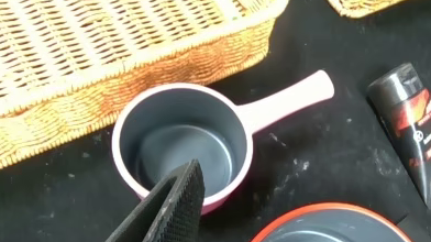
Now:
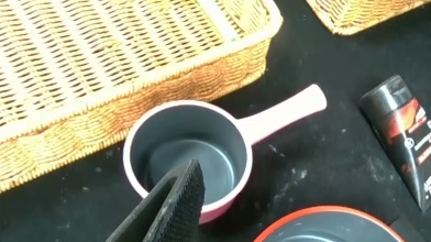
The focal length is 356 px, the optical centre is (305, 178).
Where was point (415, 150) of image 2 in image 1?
[423, 143]
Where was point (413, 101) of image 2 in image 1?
[424, 92]
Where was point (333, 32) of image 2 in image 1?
[341, 14]
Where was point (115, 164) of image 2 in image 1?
[104, 150]
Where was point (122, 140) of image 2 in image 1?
[112, 124]
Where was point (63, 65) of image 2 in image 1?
[47, 39]
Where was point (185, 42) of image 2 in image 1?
[182, 19]
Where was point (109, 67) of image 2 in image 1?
[99, 43]
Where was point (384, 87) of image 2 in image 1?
[394, 75]
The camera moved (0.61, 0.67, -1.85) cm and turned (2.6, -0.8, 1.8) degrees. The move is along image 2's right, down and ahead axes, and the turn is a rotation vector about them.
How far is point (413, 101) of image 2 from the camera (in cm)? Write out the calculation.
Same point in image 1: (424, 92)
Lens distortion: small
Without the rotation = (424, 92) rotated by (-2.6, 0.8, -1.8) degrees = (426, 105)
Shift in x = 426 − 413 = 13 px
Pixels from centre = 426 − 305 = 121 px
Depth = (focal length × move right − pixels from centre × move ahead) / shift = (356 × 0.61 − 121 × (-1.85)) / 13 = (217.16 − (-223.85)) / 13 = 441.01 / 13 = 33.9 cm
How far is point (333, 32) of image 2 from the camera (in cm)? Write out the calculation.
Same point in image 1: (341, 14)
Lens distortion: small
Without the rotation = (341, 14) rotated by (-2.6, 0.8, -1.8) degrees = (340, 32)
Shift in x = 340 − 333 = 7 px, too small to triangulate
Estimated depth ≈ 40.1 cm
